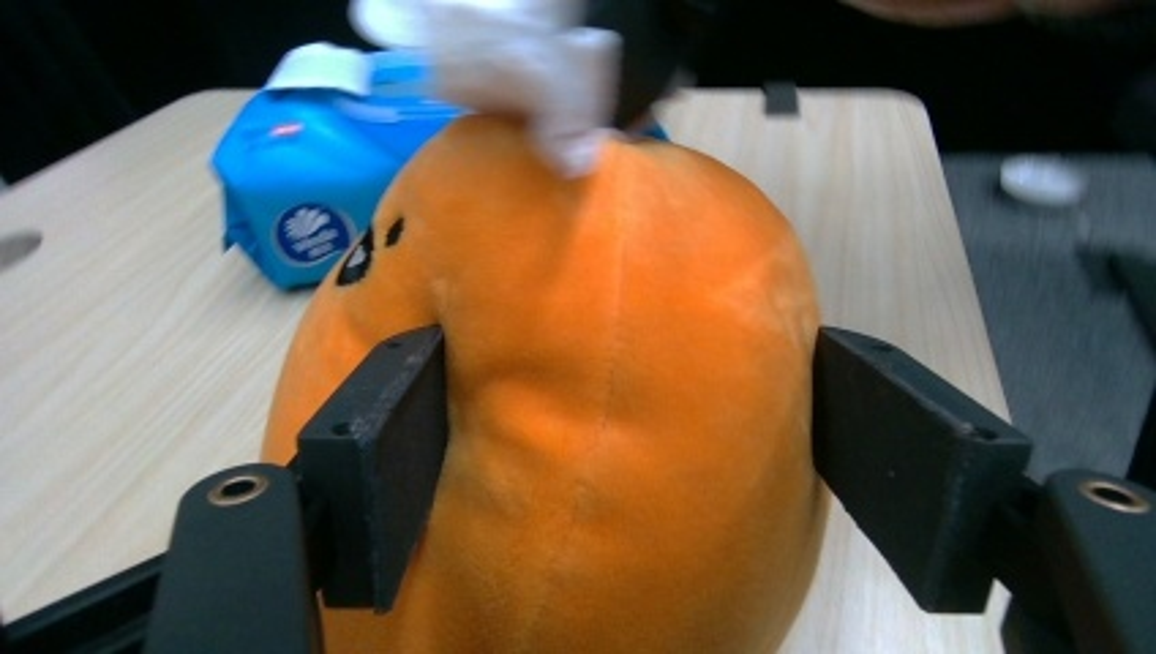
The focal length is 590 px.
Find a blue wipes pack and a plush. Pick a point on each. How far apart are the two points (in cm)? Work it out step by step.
Blue wipes pack: pixel (331, 129), depth ≈ 25.5 cm
Plush: pixel (612, 287), depth ≈ 7.7 cm
Gap in the image plane ≈ 13.7 cm
Depth gap = 25.5 - 7.7 = 17.8 cm
Total distance = √(gap in the image plane² + depth gap²) = √(13.7² + 17.8²) = 22.5 cm
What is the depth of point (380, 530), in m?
0.064
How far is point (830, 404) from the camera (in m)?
0.087
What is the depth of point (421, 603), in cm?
8.1
